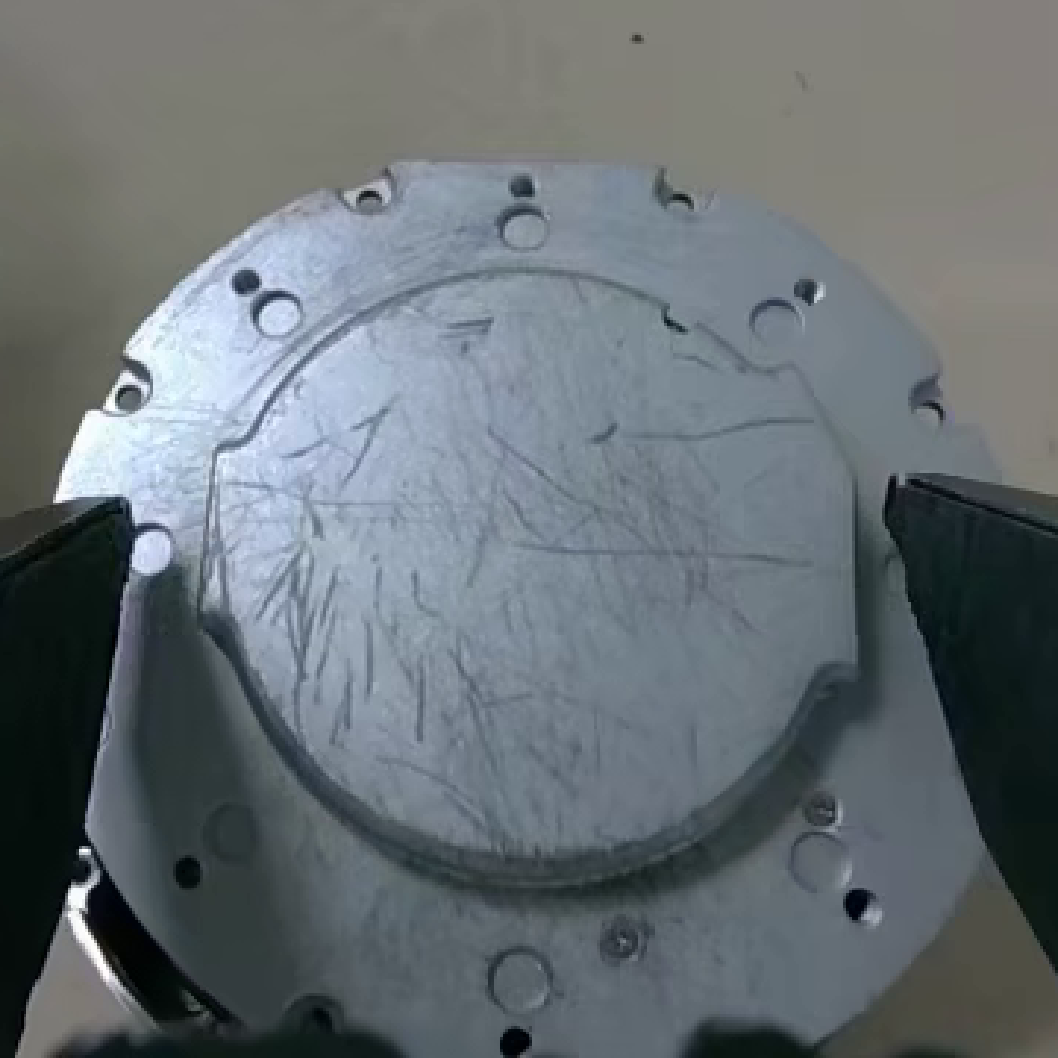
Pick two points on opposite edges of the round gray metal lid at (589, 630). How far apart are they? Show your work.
Actual size ≈ 6.7 cm
Edge pixels: (128, 613), (918, 643)
Size in the image = √((918 − 128)² + (643 − 613)²) = 791 px
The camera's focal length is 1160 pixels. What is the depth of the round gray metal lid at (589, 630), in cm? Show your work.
Depth = focal length × actual size ÷ size in the image = 1160 × 6.7 ÷ 791 = 9.8 cm
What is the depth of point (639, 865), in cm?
8.7
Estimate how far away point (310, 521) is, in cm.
9.9
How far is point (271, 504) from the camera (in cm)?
10.0
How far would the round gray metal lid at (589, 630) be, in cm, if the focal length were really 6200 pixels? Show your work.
Depth = focal length × actual size ÷ size in the image = 6200 × 6.7 ÷ 791 = 52.5 cm
